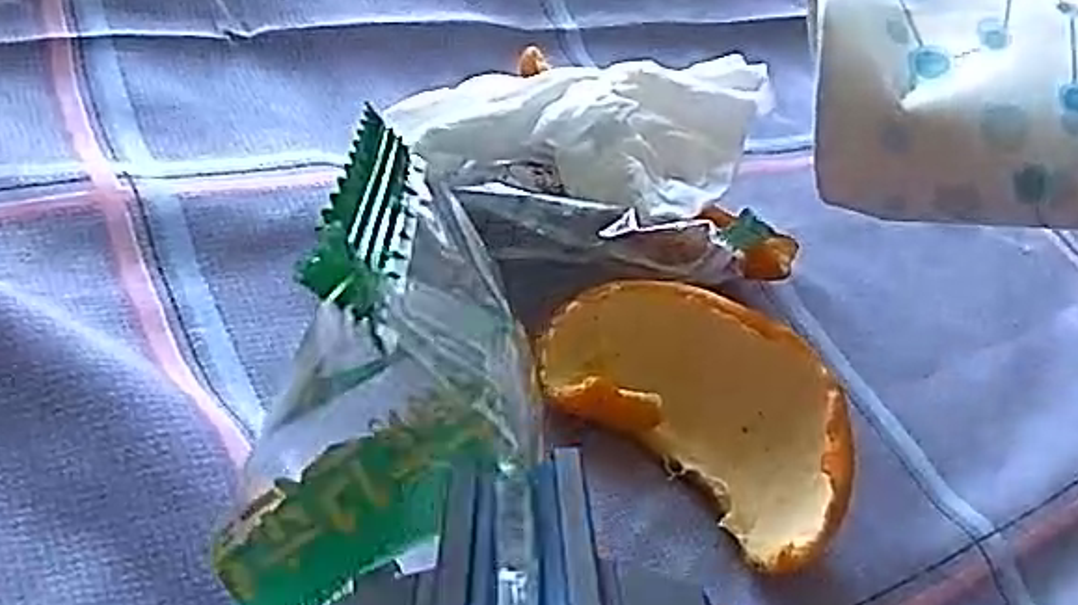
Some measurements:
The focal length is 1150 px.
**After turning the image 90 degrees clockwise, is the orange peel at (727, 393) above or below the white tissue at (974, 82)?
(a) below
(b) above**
b

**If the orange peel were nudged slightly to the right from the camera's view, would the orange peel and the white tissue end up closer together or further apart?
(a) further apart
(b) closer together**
b

